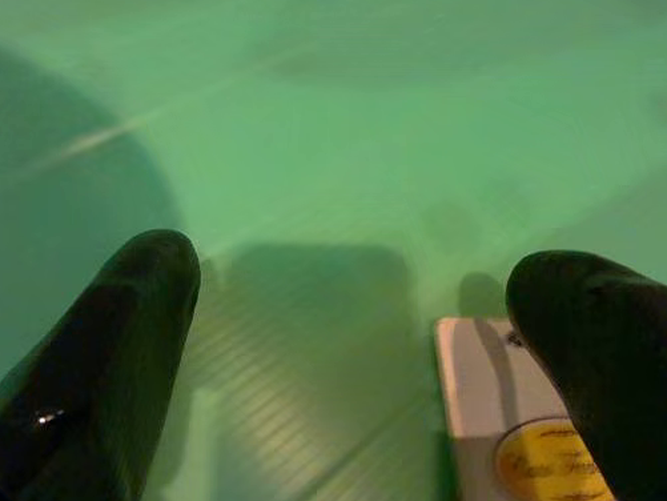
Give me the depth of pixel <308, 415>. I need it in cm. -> Pixel <308, 415> sits about 12.3 centimeters away.
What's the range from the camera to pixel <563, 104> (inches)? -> The depth is 7.6 inches.
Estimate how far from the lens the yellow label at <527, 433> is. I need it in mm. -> It's about 122 millimeters away.
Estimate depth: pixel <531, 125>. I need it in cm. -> Somewhere near 18.5 centimeters.
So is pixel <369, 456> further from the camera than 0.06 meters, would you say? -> yes
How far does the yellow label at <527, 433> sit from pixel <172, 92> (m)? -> Close to 0.136 meters.
